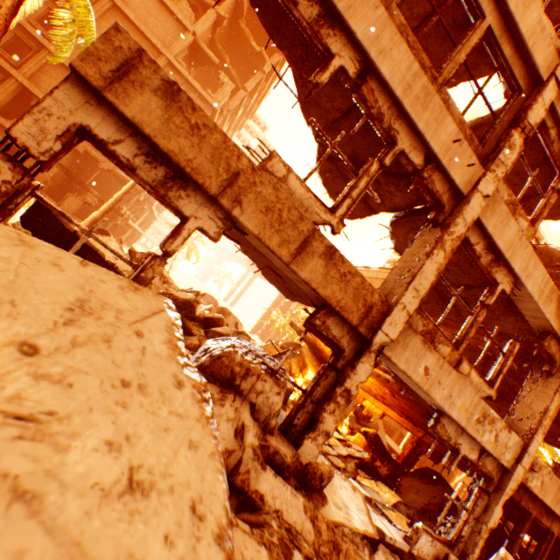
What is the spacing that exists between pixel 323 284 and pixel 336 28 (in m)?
3.49

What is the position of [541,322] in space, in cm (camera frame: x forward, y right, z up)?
(619, 577, -94)

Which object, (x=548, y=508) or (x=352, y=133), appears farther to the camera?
(x=548, y=508)

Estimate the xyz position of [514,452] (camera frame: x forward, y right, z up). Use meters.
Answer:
(5.96, 4.99, -3.68)

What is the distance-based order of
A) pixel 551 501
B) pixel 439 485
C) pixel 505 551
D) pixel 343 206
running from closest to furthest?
pixel 343 206 < pixel 505 551 < pixel 551 501 < pixel 439 485

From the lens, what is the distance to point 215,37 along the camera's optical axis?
87.7 feet

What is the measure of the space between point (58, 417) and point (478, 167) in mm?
6278

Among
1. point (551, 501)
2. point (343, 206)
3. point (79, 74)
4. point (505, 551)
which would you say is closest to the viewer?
point (79, 74)

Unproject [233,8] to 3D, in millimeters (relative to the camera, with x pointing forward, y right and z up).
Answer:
(26141, -4370, 25365)

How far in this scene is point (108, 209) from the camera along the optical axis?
51.3ft

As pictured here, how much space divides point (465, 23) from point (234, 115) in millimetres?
34451

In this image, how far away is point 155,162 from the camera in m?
3.17

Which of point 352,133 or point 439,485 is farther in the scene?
point 439,485

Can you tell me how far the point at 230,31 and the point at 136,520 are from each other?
38.8 m

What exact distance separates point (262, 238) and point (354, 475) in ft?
26.7

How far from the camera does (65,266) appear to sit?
2.06m

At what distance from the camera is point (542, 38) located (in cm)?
520

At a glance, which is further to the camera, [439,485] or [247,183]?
[439,485]

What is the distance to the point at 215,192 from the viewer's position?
331 cm

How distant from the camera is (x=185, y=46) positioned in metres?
23.5

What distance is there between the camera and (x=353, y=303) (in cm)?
415

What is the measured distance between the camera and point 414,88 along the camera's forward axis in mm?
4230

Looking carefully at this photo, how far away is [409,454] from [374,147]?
1283 cm
